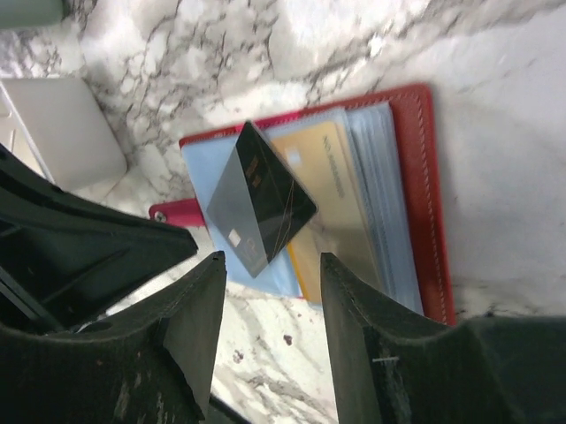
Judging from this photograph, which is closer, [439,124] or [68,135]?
[439,124]

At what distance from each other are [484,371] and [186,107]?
211mm

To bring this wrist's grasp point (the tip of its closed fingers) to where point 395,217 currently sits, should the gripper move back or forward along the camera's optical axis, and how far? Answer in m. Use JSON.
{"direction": "back", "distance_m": 0.023}

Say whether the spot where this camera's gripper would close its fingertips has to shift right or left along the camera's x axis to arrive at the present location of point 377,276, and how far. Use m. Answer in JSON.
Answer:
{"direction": "right", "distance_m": 0.042}

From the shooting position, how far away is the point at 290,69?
15.2 cm

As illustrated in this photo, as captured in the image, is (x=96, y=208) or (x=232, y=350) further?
(x=232, y=350)

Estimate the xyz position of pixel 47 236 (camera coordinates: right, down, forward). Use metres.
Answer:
(-0.122, 0.011, 0.176)

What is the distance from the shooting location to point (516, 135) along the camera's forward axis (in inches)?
4.21

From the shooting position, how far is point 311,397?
0.245 metres

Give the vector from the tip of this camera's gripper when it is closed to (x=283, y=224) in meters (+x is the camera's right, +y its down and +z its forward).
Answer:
(0.005, -0.014, 0.021)

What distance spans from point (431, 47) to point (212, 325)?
0.390 ft

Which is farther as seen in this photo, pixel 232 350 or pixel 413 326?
pixel 232 350

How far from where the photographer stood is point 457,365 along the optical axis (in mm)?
37

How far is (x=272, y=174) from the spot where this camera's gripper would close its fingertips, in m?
0.040

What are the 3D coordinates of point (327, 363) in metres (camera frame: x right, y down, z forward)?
(0.026, 0.094, 0.217)

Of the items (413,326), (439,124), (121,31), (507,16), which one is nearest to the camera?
(413,326)

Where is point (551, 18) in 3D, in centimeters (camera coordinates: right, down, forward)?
(7.1, -5.2, 9.2)

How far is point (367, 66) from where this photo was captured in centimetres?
12.9

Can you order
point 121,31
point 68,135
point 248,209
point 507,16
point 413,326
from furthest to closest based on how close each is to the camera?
point 68,135 > point 121,31 > point 248,209 > point 507,16 > point 413,326

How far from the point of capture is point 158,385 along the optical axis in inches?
2.78

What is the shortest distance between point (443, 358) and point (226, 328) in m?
0.271

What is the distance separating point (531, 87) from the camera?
0.100 meters

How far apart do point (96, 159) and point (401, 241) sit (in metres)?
0.244

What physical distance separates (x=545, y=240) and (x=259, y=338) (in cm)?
20.1

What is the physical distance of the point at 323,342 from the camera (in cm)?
21.2

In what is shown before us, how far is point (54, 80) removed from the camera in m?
0.265

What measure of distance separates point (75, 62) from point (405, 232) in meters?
0.301
